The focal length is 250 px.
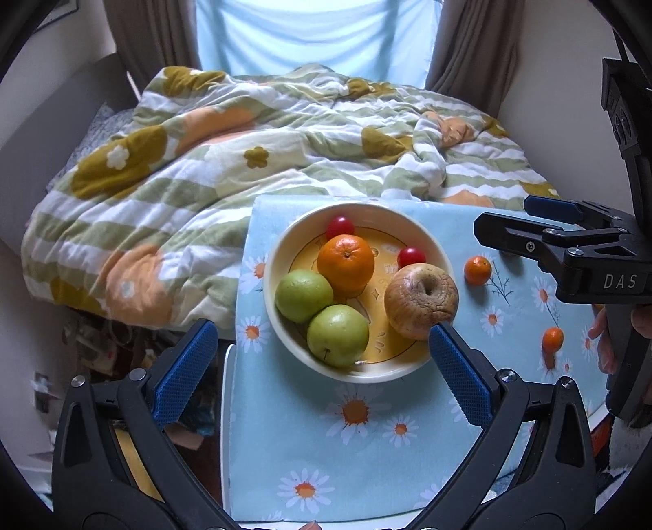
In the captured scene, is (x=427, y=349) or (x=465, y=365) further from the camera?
(x=427, y=349)

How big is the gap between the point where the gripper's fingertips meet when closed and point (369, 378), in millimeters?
105

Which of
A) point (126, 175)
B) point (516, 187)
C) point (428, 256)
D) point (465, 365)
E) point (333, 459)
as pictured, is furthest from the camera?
point (516, 187)

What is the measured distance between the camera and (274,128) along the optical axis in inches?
28.94

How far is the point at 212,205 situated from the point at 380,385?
55.0cm

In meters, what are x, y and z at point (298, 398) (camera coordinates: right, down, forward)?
(-0.025, 0.144, 0.211)

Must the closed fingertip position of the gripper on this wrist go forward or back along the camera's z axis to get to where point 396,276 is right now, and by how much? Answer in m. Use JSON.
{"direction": "forward", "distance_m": 0.091}

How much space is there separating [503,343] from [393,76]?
4.929 feet

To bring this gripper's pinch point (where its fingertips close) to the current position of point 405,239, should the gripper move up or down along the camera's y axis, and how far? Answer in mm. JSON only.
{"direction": "up", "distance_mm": 46}

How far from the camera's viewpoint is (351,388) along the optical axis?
0.716ft

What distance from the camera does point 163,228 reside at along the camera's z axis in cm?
53.4

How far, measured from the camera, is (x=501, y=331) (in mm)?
247

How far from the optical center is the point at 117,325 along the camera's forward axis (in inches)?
26.59

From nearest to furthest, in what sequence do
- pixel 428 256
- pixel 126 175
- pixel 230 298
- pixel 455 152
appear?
pixel 428 256 < pixel 230 298 < pixel 126 175 < pixel 455 152

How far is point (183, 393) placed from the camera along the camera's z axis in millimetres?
71

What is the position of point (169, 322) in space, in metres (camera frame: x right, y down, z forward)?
(-0.357, 0.168, 0.481)

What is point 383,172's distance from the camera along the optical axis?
2.111 feet

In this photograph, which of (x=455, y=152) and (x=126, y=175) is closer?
(x=126, y=175)

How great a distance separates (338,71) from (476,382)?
1527 millimetres

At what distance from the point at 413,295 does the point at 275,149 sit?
1.867ft

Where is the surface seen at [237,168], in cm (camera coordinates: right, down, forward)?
(-22.6, -20.8, 60.2)

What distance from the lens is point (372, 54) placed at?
3.557 feet

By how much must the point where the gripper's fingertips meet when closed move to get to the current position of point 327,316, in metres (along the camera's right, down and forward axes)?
(0.003, 0.022, 0.073)

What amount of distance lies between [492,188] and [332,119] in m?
0.537

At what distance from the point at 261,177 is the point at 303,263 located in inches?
16.76

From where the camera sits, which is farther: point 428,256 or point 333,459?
point 428,256

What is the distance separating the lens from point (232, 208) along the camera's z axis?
1.848ft
